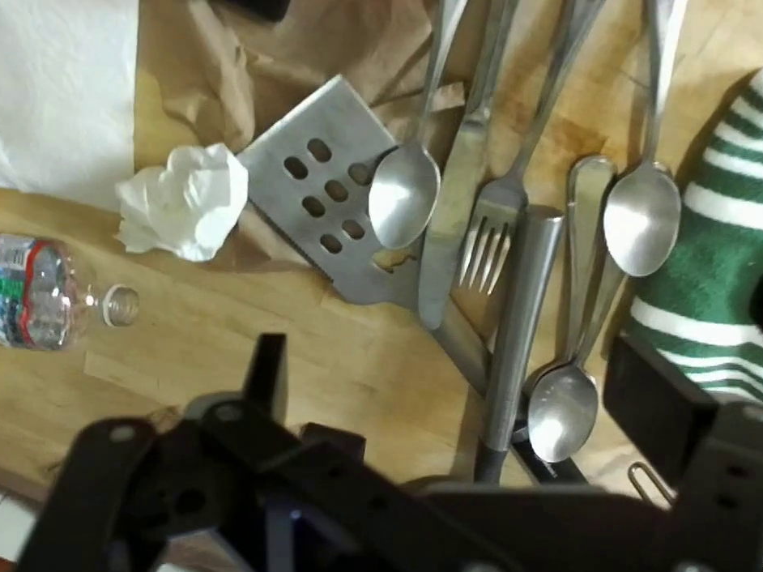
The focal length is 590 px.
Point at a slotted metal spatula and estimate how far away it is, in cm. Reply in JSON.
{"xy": [332, 214], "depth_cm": 34.4}
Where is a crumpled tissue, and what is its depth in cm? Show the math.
Position in the image: (186, 203)
Edges: (182, 146), (182, 258)
Apparent size = 258 - 146 = 112 px
Actual size: about 6.6 cm
Distance = focal length * actual size / apparent size = 590 * 6.6 / 112 = 34.8 cm
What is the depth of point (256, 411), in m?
0.12
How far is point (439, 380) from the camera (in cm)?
39.7
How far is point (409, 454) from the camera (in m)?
0.43
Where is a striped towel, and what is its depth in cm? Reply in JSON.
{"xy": [741, 227], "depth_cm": 29.1}
